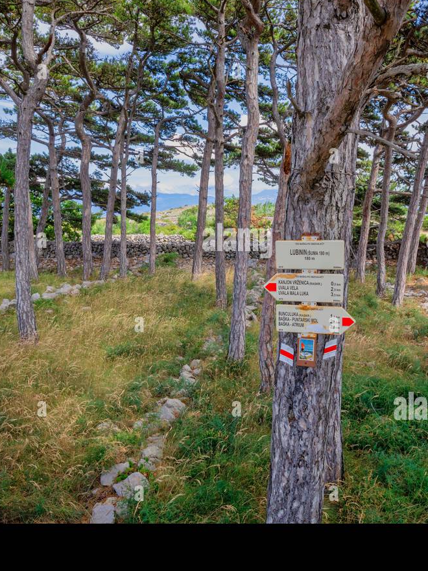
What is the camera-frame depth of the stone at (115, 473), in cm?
349.6
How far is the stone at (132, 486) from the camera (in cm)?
327.0
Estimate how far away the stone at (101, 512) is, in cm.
299.6
